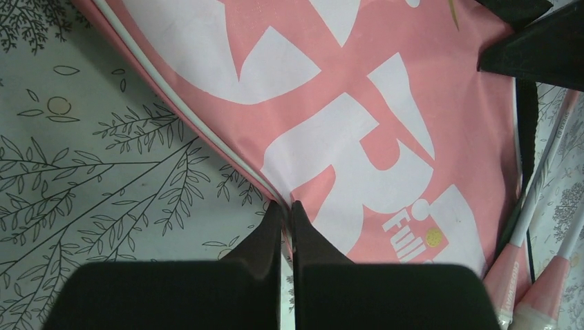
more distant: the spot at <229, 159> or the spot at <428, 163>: The spot at <428, 163>.
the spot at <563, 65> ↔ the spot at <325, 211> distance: 6.0 inches.
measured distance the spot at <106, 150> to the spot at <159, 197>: 1.1 inches.
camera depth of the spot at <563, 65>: 6.3 inches.
